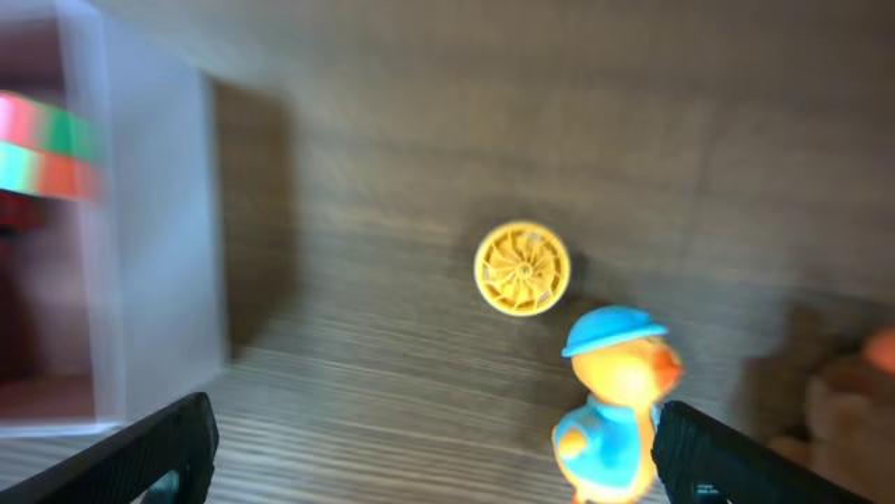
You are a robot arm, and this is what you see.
What is the depth value of the duck near [625, 363] in mm? Digits only. Answer: 221
Horizontal alignment with the duck near [625, 363] requires moving which way, left or right? Answer: right
In the wrist camera, up or down from the end effector centerline, how far is the brown plush near [846, 454] in mm? Digits only. Positive means up. Answer: -110
Left or right: which way must the jaws travel to line up with the brown plush near [846, 454]? Answer: right
